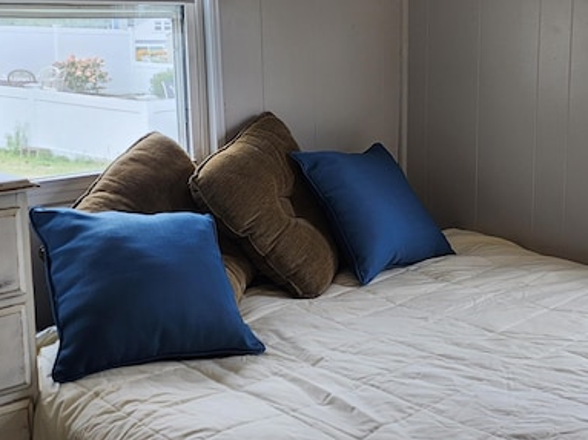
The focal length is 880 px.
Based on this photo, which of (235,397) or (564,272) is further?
(564,272)

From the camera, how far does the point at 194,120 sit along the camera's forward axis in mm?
2780

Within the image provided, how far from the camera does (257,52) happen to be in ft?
9.37

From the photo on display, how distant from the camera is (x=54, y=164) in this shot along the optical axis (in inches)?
98.0

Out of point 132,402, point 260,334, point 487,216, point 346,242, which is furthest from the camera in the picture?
point 487,216

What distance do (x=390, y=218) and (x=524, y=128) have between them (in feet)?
2.07

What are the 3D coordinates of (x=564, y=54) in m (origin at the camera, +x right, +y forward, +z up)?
(0.86, 2.78, 0.53)

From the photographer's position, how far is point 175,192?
8.05ft

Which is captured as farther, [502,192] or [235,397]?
[502,192]

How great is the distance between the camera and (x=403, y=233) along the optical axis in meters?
2.67

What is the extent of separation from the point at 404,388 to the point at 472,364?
0.68 ft

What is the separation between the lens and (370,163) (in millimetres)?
2804

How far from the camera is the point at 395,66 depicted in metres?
3.28

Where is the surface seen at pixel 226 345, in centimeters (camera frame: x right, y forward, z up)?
(-15, 201, -29)

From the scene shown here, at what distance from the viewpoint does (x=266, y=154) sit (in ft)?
8.55

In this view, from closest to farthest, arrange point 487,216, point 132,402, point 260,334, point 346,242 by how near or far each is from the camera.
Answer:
point 132,402
point 260,334
point 346,242
point 487,216

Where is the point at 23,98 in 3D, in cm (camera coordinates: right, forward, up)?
(-74, 239, 33)

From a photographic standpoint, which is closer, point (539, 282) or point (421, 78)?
point (539, 282)

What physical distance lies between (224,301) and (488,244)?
1.19 metres

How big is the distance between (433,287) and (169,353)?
0.87m

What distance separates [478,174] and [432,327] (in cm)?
107

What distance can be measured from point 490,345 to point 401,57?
1537 mm

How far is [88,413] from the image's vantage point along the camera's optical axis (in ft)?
5.86
